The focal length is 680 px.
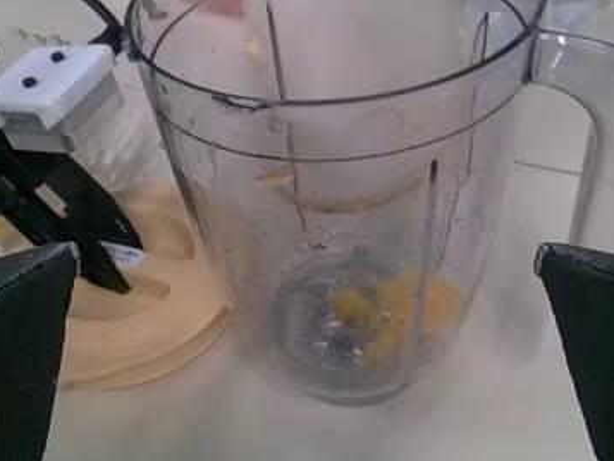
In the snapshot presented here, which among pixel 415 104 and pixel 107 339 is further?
pixel 107 339

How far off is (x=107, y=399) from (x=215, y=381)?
5.1cm

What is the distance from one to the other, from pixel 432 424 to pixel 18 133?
0.209 meters

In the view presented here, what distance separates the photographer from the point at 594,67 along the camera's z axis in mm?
188

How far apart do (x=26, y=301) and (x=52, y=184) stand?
25.6 cm

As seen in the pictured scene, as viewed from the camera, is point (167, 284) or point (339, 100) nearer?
point (339, 100)

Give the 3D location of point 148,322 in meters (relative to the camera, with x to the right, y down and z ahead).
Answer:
(-0.074, 0.043, 0.315)

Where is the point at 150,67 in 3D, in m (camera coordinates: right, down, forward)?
(-0.043, -0.044, 0.184)

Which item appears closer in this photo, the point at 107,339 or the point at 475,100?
the point at 475,100

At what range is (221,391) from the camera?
0.313m

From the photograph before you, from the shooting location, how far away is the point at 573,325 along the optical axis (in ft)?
0.315

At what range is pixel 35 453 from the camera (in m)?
0.079

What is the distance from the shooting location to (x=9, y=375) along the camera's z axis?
0.237 ft

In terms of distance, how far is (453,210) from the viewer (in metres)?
0.209

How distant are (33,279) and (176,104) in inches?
4.44

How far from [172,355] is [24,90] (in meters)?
0.133

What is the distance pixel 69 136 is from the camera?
0.261 metres

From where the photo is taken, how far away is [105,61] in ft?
0.877

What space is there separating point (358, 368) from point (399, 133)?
0.457 ft

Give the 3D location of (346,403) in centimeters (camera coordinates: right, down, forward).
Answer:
(1.7, 7.6, 30.6)

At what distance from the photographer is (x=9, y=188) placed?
11.51 inches
